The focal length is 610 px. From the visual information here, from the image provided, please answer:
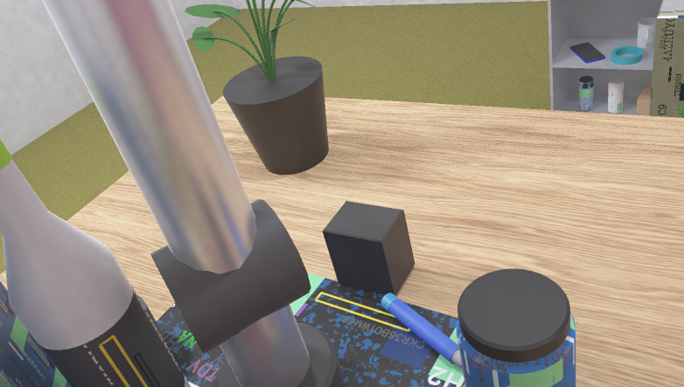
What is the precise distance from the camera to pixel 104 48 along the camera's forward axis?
33.1 cm

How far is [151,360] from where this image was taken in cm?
48.4

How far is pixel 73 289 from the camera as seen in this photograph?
420mm

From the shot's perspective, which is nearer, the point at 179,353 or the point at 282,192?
the point at 179,353

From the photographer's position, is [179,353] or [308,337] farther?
[179,353]

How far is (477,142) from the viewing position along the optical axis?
81.2 centimetres

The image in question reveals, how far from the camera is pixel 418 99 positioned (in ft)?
9.257

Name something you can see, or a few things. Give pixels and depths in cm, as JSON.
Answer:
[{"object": "block", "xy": [370, 247], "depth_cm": 58.3}, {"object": "marker", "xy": [422, 328], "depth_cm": 55.3}, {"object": "jar", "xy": [516, 337], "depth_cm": 36.8}]

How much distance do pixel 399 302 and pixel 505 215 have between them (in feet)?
0.592

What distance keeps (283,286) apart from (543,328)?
0.594 ft

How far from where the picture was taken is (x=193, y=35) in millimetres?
802

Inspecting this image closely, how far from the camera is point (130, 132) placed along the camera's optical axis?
1.183 ft

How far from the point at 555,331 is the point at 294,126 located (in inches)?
19.83

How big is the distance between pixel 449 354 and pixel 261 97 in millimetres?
416

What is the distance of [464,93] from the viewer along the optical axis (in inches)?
108.88

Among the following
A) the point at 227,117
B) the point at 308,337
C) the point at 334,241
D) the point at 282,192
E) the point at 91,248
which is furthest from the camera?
the point at 227,117

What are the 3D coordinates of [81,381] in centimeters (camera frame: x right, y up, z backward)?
(-19.5, -14.1, -45.9)

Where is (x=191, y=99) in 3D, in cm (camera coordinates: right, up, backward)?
(-9.1, 5.7, -36.7)
